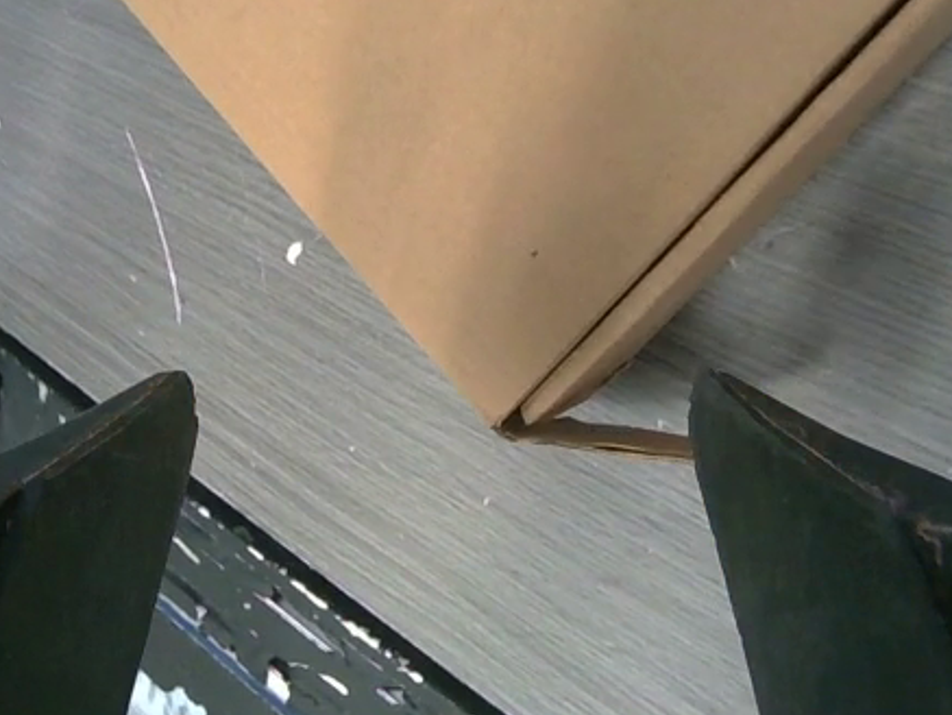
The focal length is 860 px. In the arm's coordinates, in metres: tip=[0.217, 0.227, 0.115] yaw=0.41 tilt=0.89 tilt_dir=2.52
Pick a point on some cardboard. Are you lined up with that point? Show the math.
Cardboard: at (536, 11)
Going straight down, the gripper lands at: (525, 347)
Offset right in the image: about 0.005 m
Offset up in the image: about 0.066 m
Image right, in the arm's axes = (cos(yaw), sin(yaw)) = (cos(0.41), sin(0.41)) = (0.917, 0.399)
Image up, in the arm's axes = (-sin(yaw), cos(yaw)) = (-0.399, 0.917)
Move = offset right * image right + offset up * image up = 0.005 * (0.917, 0.399) + 0.066 * (-0.399, 0.917) = (-0.022, 0.063) m
Goal = tip + move = (0.217, 0.227) + (-0.022, 0.063) = (0.195, 0.290) m
Length of the move = sqrt((-0.022)^2 + 0.063^2) = 0.067 m
Lined up (within 0.02 m)? 0.067 >= 0.02, so no
